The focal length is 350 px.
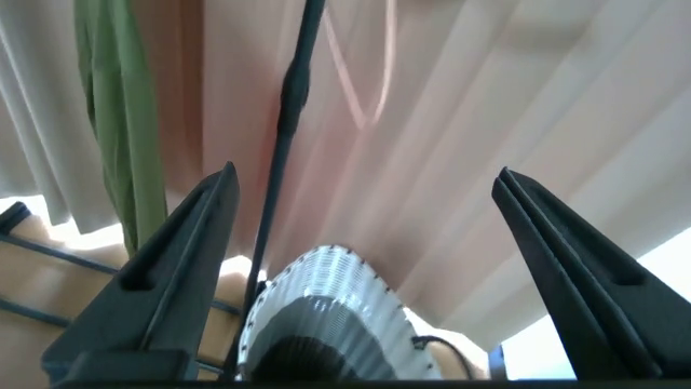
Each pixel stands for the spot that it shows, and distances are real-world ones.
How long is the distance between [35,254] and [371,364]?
3.010ft

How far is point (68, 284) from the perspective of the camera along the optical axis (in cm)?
89.6

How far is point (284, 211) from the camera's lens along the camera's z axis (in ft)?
2.91

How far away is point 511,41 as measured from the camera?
1.816 ft

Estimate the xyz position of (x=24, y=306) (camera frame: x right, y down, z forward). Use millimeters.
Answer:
(-776, 270, 842)

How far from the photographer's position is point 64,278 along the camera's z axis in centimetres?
90.1

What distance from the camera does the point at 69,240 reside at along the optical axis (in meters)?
0.95

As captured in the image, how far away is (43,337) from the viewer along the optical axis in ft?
2.68

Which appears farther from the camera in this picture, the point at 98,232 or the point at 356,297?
the point at 98,232

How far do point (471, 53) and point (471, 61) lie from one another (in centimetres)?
1.4

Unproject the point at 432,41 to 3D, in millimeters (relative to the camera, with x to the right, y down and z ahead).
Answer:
(144, -247, 558)

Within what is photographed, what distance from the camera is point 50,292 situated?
2.869ft

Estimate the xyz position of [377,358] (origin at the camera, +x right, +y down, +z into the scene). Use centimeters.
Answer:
(7.1, 33.0, 70.8)

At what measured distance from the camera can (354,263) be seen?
2.274ft

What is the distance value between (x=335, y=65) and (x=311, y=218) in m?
0.42

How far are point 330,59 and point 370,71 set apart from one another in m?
0.07

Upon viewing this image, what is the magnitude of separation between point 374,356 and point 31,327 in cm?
80.9

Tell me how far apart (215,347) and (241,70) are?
70.1 centimetres

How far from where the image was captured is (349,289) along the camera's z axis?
72.0 centimetres

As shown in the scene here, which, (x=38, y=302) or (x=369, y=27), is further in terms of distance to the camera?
(x=38, y=302)
